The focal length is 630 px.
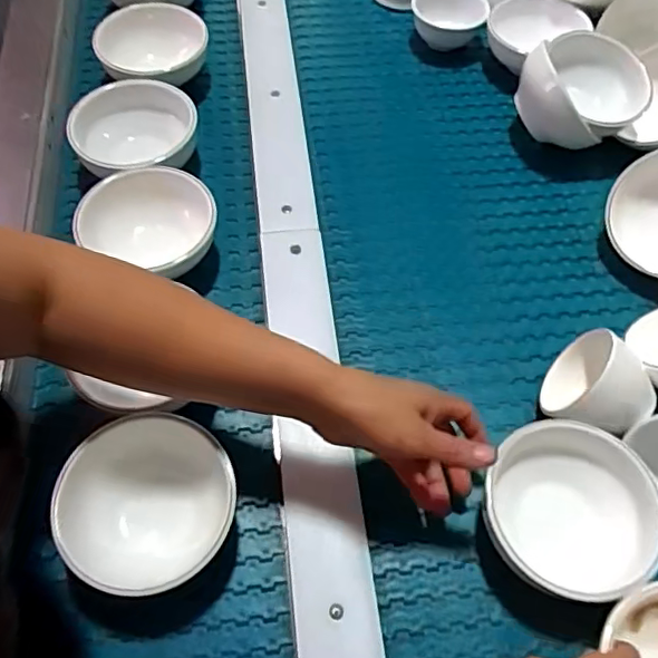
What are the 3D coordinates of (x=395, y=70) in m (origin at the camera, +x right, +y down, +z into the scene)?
(0.076, -0.296, 0.726)

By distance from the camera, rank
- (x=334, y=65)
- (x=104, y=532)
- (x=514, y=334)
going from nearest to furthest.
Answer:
1. (x=104, y=532)
2. (x=514, y=334)
3. (x=334, y=65)

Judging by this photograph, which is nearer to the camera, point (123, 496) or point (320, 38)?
point (123, 496)

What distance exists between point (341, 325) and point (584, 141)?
1.035 feet

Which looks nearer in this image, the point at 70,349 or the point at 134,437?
the point at 70,349

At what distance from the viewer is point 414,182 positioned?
0.642 m

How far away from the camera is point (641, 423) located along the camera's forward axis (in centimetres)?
44.9

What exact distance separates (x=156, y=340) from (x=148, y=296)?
0.027m

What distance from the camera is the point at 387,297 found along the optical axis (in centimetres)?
56.3

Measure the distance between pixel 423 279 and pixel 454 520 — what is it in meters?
0.214

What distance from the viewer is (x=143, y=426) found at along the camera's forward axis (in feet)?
1.454

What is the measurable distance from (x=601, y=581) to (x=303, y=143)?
485 millimetres

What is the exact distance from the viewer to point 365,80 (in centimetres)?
71.5

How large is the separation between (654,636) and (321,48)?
665 mm

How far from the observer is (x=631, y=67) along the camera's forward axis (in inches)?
25.30

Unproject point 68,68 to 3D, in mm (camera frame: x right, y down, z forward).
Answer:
(-285, -285, 692)

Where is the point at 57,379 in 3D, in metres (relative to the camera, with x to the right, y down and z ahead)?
(-0.219, 0.041, 0.510)

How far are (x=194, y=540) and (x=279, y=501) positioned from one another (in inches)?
2.65

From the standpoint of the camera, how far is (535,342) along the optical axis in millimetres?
547

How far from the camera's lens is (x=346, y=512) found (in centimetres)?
46.4

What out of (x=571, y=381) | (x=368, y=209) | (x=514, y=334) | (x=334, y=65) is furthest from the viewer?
(x=334, y=65)

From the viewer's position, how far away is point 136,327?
0.374 meters

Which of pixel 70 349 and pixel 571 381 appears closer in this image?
pixel 70 349
